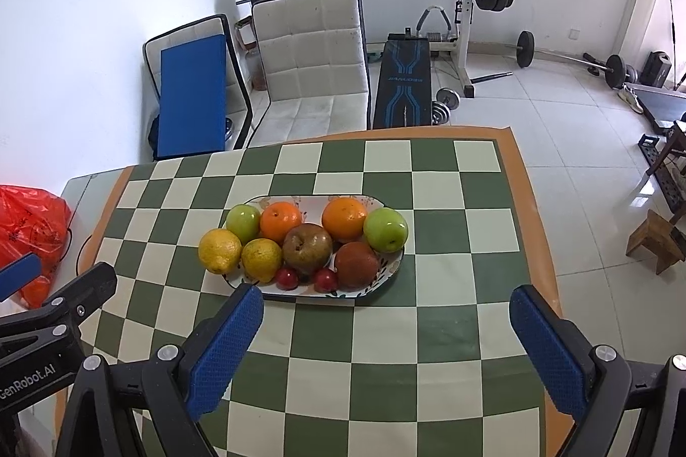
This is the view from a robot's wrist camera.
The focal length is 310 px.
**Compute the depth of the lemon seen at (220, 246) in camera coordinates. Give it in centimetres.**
35.5 centimetres.

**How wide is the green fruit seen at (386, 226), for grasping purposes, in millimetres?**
55 millimetres.

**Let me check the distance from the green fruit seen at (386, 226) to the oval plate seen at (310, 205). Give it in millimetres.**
142 millimetres.

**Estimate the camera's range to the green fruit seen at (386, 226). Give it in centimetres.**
37.8 centimetres.

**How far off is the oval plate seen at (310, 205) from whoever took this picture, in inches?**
18.1 inches.

